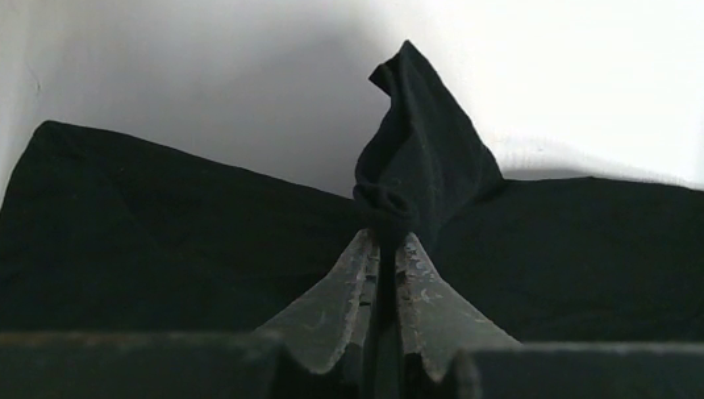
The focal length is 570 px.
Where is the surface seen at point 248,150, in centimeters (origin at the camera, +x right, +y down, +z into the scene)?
(-5.2, -2.5, 28.9)

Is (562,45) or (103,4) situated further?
(562,45)

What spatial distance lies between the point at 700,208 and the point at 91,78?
15.18 inches

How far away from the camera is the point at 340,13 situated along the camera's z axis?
0.950 feet

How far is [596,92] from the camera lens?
341 mm

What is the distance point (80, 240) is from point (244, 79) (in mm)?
107

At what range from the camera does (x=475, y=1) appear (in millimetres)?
309

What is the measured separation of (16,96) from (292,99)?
0.123 meters

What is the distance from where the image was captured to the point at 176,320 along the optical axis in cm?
29.3

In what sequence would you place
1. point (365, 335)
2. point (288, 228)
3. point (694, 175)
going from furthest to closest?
point (694, 175) > point (288, 228) > point (365, 335)

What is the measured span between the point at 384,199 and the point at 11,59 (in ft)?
0.661

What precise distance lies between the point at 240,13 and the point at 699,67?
0.301 meters

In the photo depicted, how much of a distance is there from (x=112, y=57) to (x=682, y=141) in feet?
1.151

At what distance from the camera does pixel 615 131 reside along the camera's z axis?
34.9 centimetres

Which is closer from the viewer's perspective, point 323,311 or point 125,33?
point 323,311

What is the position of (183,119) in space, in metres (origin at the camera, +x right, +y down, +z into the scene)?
(-0.081, -0.039, 0.278)

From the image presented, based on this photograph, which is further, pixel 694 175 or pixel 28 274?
pixel 694 175

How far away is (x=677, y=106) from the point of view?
36.0 cm

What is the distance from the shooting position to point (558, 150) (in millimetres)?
340

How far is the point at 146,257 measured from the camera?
284 millimetres

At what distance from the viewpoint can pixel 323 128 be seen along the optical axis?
0.297 m

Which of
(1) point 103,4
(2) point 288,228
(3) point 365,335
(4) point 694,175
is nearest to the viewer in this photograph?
(3) point 365,335

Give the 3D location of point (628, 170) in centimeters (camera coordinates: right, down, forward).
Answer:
(18.2, -1.9, 35.7)
